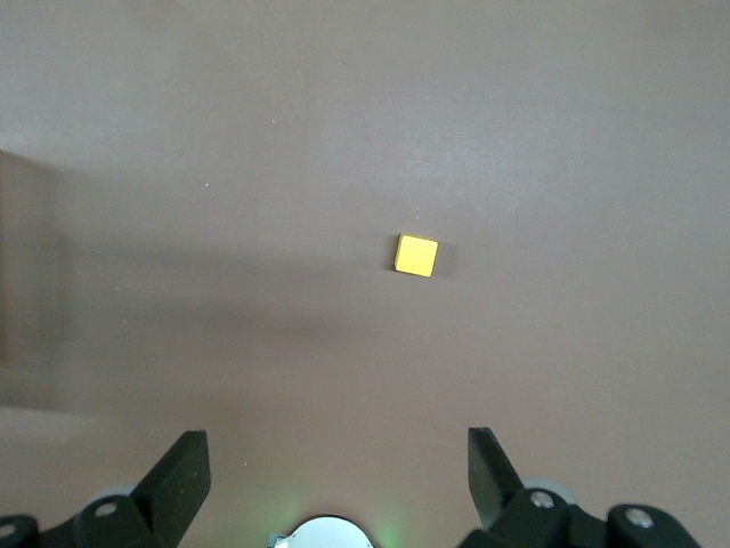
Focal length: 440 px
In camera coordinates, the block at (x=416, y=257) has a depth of 61.8 centimetres.
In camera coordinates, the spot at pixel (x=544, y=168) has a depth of 63.6 centimetres.
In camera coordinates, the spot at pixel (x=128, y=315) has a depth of 69.5 centimetres.
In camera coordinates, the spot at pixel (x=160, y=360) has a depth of 70.6 centimetres.
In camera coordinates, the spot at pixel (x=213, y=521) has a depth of 75.3 centimetres.
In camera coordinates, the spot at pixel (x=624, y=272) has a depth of 65.8 centimetres.
